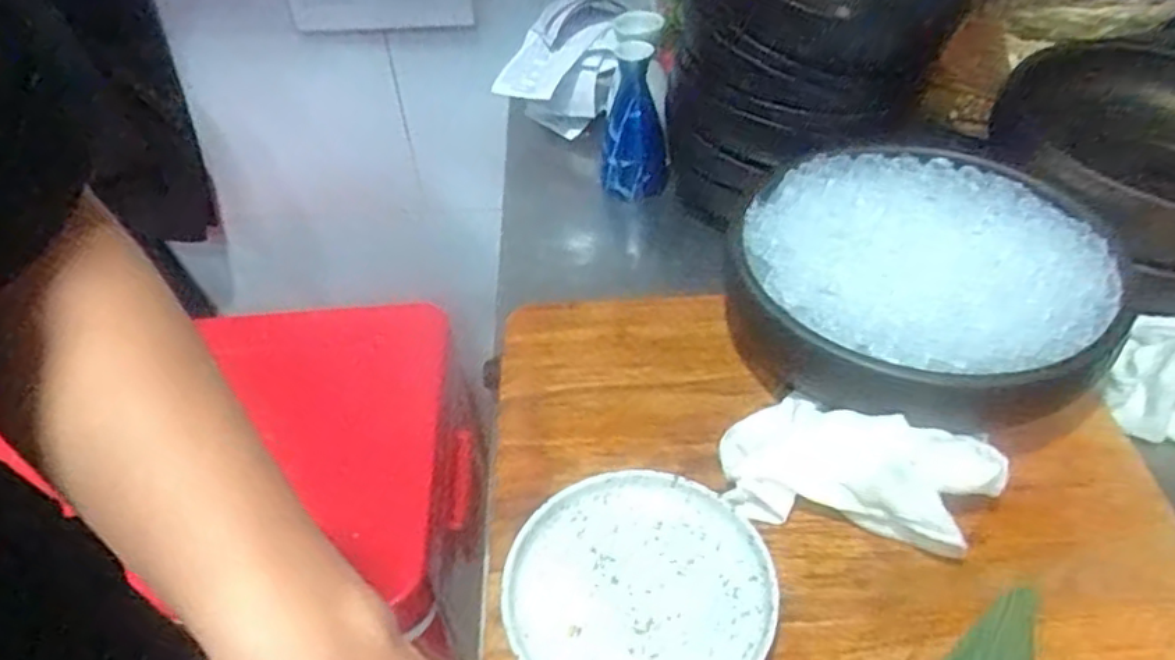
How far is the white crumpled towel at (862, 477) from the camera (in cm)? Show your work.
Endpoints: (721, 435), (1005, 488)
Physical span ≈ 16.1 cm
Span in pixels = √((1005 − 721)² + (488 − 435)²) = 289 px
Focal length ≈ 800 px
Distance from the camera = focal length × physical span ÷ span in pixels = 800 × 16.1 ÷ 289 = 44.6 cm
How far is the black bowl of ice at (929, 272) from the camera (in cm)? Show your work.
Endpoints: (729, 238), (1136, 321)
Physical span ≈ 27.2 cm
Span in pixels = √((1136 − 729)² + (321 − 238)²) = 415 px
Distance from the camera = focal length × physical span ÷ span in pixels = 800 × 27.2 ÷ 415 = 52.4 cm
